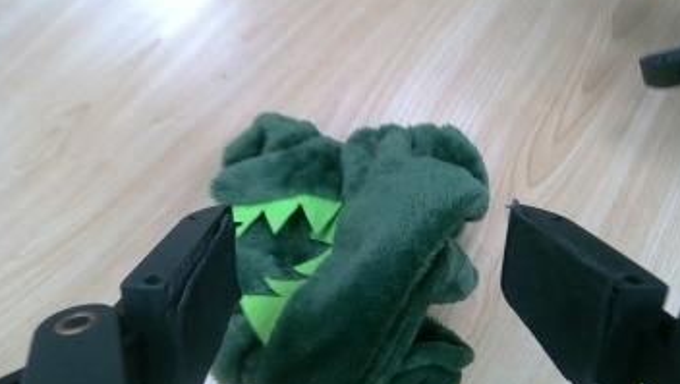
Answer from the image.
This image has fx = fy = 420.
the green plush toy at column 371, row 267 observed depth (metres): 0.108
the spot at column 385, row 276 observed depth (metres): 0.108
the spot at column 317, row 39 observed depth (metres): 0.308
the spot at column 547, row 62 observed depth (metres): 0.302
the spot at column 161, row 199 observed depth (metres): 0.252
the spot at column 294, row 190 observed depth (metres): 0.179
